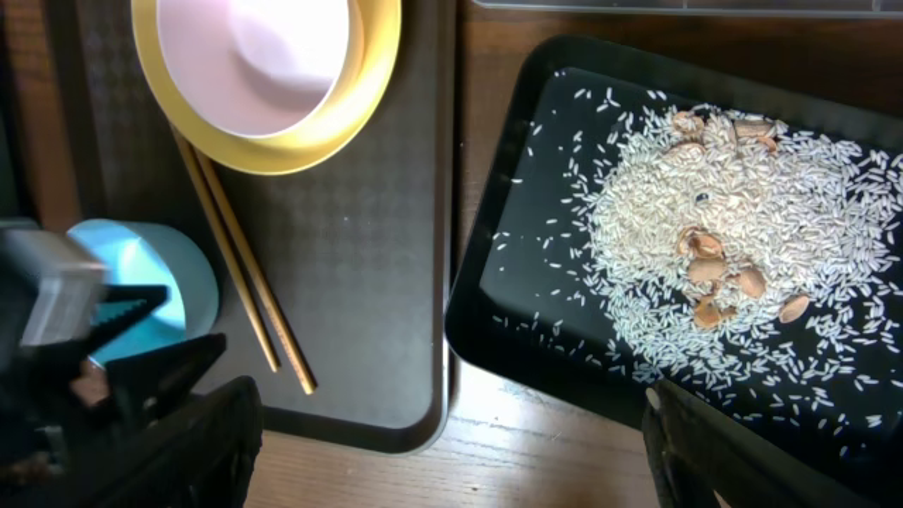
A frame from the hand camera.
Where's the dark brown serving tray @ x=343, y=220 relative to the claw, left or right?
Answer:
left
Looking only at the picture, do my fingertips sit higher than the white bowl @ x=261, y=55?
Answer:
no
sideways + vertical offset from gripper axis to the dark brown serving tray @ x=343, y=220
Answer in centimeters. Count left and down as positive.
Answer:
[+7.2, +3.9]
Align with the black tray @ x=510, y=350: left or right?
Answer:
right
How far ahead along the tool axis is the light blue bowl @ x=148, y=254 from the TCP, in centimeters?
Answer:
20.1
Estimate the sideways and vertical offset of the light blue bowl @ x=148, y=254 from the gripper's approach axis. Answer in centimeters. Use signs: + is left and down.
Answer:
[+20.0, +5.6]
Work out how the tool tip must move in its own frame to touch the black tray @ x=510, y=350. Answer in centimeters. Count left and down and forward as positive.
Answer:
[-4.0, +11.2, +17.4]
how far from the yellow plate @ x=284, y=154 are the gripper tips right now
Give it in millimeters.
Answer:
255
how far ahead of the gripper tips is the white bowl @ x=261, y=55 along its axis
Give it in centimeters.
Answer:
24.7
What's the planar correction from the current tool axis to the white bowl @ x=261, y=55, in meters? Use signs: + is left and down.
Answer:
[+0.122, -0.064]
